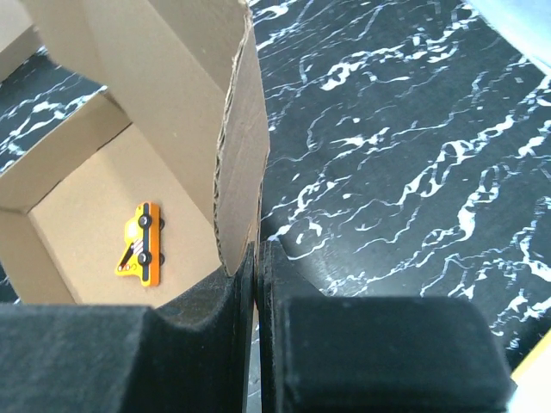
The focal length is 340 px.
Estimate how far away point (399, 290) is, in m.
0.33
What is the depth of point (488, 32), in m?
0.39
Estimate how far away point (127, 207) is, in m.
0.38
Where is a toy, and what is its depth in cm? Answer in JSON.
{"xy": [142, 260], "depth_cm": 34.4}
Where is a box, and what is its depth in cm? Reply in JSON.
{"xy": [20, 42], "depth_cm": 46.1}
